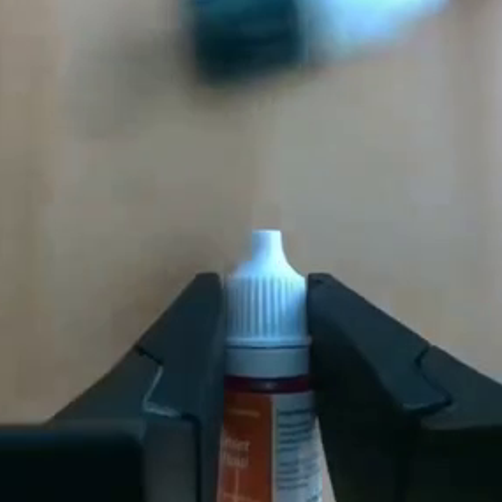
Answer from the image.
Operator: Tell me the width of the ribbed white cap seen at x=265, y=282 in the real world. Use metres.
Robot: 0.014 m
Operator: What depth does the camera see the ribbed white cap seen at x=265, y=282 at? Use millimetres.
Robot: 97 mm
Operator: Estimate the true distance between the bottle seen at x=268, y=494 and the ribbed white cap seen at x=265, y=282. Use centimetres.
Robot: 3.4 cm
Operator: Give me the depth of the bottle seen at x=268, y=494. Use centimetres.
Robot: 9.1 cm
